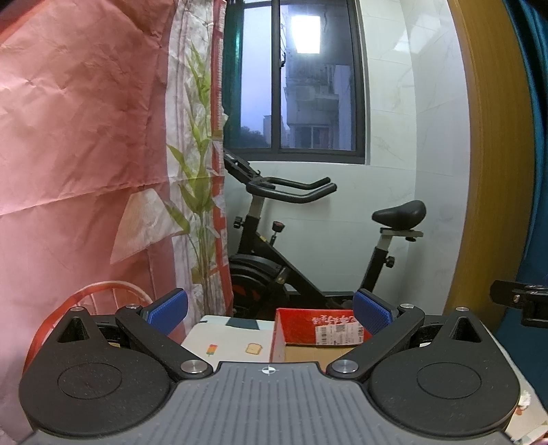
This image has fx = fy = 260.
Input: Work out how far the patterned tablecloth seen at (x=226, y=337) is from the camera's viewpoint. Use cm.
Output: 69.5
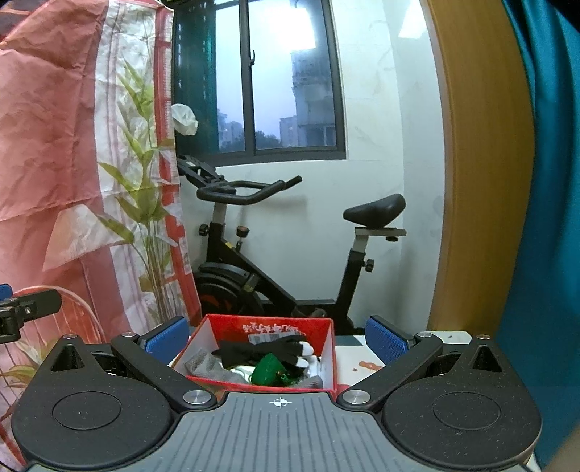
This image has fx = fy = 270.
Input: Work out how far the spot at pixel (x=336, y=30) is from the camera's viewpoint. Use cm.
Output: 96.5
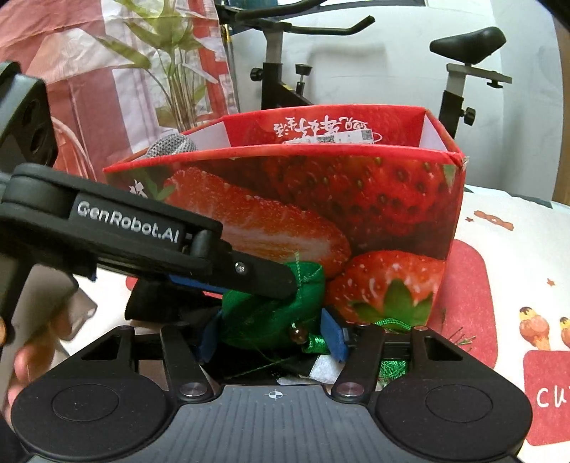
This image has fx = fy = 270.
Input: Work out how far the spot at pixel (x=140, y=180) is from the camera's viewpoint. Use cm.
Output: 20.4
